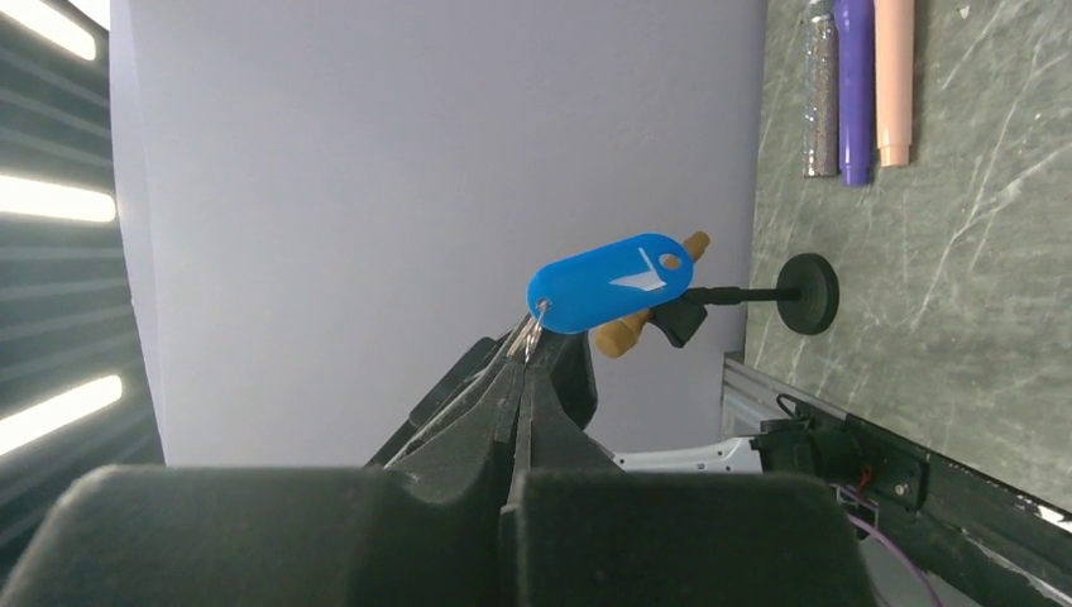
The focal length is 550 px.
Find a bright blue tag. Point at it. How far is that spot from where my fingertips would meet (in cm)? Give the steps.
Where the fingertips would meet: pixel (524, 370), depth ≈ 14.9 cm
Bright blue tag: pixel (612, 281), depth ≈ 16.0 cm
Ahead = object depth - fingertip depth = 16.0 - 14.9 = 1.1 cm
Right of the fingertips ≈ 2.5 cm
Down from the fingertips ≈ -2.4 cm
Distance = sqrt(ahead^2 + right^2 + down^2) = sqrt(1.1^2 + 2.5^2 + (-2.4)^2) = 3.6 cm
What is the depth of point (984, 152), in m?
0.505
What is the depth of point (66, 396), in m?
2.278
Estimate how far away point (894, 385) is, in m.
0.607
